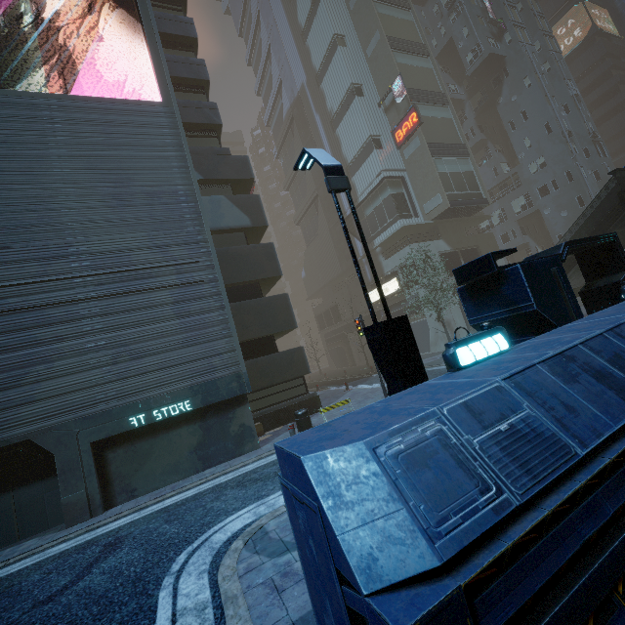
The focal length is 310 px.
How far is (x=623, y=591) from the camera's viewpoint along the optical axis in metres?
2.62

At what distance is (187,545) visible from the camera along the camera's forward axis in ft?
20.1

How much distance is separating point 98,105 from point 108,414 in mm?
12072

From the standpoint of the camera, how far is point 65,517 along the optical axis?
9250mm

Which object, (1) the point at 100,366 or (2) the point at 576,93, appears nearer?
(1) the point at 100,366

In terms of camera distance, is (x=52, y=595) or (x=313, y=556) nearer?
(x=313, y=556)

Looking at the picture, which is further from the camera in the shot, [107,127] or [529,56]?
[529,56]

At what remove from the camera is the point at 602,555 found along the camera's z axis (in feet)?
8.34

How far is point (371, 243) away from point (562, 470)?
32425 millimetres

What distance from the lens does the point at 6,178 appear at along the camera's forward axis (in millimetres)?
10797

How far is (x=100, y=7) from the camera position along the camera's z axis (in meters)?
31.2

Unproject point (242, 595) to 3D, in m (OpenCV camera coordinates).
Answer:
(-0.94, 3.81, 4.21)

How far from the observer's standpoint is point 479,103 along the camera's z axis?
4072cm

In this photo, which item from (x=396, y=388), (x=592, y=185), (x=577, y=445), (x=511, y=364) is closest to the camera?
(x=577, y=445)

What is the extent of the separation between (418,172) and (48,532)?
34.0 metres

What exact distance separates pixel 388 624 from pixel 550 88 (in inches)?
2007

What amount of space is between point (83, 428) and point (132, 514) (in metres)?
3.13

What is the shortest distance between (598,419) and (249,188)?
19143 millimetres

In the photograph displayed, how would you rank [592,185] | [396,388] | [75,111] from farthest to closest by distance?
1. [592,185]
2. [75,111]
3. [396,388]

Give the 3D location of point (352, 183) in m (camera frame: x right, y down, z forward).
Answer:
(4.37, -14.29, 34.50)

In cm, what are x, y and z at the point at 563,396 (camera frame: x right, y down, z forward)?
(270, 91, 335)

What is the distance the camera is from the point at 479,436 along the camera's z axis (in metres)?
2.84

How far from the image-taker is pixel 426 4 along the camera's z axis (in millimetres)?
44250
